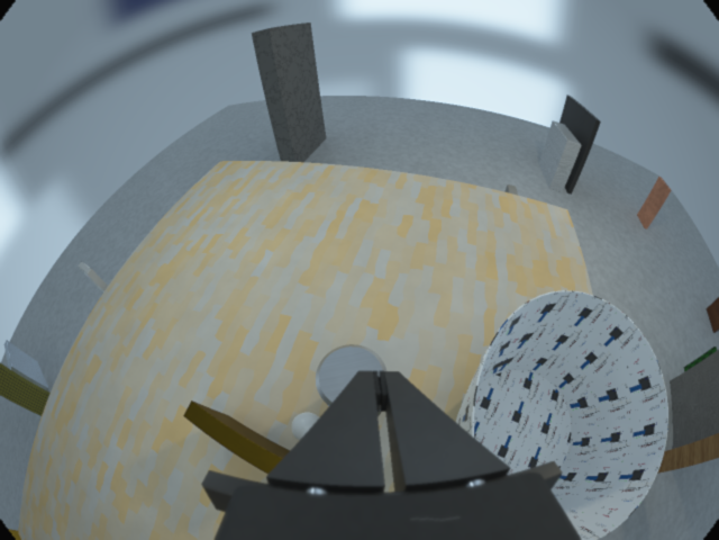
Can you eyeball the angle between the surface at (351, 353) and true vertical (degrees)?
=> Approx. 90°.
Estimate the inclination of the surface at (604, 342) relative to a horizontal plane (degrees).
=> Approx. 81°.
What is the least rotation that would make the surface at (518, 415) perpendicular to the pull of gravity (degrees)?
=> Approx. 0°.
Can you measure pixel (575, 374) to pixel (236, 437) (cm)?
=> Approx. 41.9 centimetres.
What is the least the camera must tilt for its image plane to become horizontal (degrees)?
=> Approx. 38°.
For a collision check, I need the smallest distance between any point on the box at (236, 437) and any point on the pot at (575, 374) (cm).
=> Approx. 16.4 centimetres.
